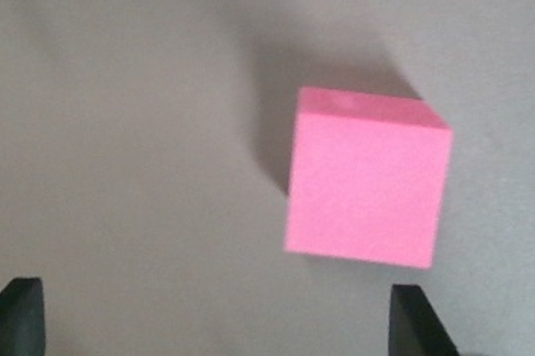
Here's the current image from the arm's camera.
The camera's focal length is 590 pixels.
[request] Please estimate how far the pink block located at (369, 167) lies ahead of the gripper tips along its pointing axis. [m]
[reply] roughly 0.069 metres
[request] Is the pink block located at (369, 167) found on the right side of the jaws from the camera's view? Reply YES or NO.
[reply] YES
